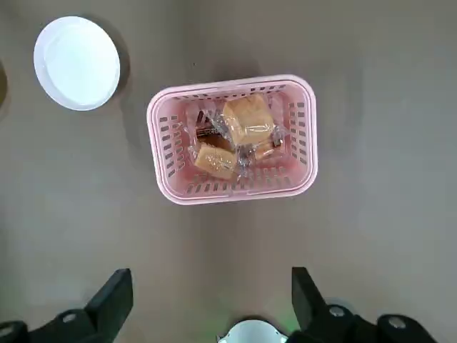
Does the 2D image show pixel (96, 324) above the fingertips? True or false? False
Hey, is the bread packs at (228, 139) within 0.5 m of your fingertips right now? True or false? True
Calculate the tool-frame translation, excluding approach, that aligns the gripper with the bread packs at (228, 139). 0.006 m right, then 0.074 m up
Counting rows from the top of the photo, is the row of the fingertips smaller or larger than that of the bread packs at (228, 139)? Larger
